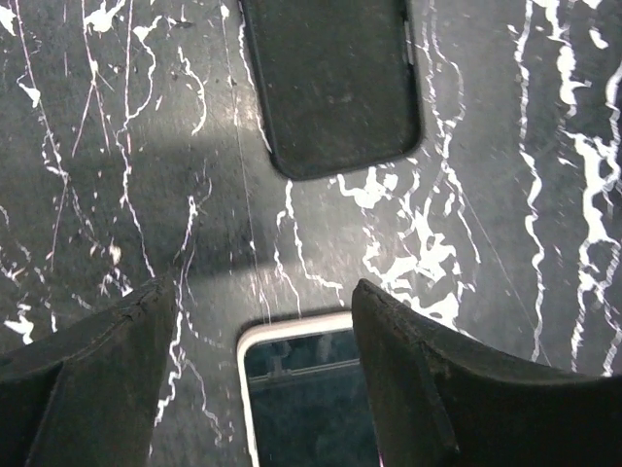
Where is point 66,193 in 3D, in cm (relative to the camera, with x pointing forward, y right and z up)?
(19.2, -11.9, 2.0)

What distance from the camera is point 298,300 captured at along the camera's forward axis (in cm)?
22.8

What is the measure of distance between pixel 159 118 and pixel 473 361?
173 mm

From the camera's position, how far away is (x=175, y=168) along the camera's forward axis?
0.20m

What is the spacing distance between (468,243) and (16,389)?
22.7 centimetres

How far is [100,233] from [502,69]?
22.0cm

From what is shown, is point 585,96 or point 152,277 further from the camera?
point 585,96

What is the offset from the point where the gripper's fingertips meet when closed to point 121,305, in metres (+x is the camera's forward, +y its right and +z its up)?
(-0.041, -0.033, 0.000)

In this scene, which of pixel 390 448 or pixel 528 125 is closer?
pixel 390 448

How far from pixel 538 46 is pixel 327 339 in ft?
0.61

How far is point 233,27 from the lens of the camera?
19.4 cm

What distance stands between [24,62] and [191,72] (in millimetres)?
75

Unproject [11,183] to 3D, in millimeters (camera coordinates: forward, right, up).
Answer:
(186, -143, 24)

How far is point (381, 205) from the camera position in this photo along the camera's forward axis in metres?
0.23

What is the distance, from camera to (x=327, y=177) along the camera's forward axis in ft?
0.71

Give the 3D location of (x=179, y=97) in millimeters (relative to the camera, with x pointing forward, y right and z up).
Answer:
(195, -63, 65)

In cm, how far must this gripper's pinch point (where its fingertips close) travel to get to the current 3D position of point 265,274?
7.3

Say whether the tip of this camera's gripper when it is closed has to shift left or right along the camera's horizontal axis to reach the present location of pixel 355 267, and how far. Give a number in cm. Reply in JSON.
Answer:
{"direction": "right", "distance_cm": 4.1}

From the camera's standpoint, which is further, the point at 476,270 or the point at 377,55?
the point at 476,270

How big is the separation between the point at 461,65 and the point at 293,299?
5.80 inches

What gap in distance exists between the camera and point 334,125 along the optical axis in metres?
0.21

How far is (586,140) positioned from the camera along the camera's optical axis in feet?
0.80

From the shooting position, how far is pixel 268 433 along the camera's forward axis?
0.23 m

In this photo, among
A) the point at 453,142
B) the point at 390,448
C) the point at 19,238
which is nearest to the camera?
the point at 390,448

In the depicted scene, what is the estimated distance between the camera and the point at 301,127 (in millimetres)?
207

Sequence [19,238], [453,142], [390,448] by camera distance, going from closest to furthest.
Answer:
[390,448]
[19,238]
[453,142]

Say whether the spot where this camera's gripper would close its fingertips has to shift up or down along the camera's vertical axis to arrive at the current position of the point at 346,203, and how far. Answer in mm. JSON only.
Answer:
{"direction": "up", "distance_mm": 35}
